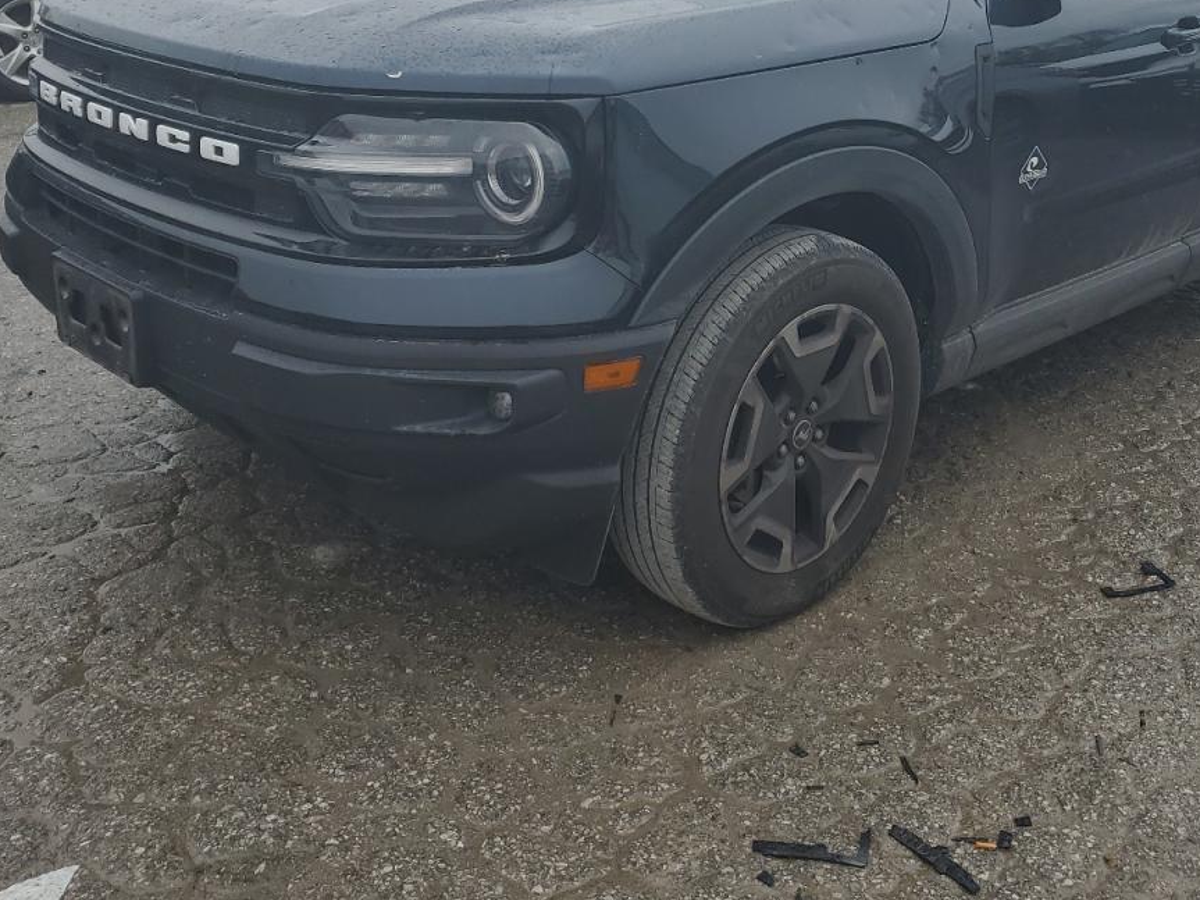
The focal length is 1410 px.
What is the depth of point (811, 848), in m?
2.266
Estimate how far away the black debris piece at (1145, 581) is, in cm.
316.6
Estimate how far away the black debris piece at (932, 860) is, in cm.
227.0
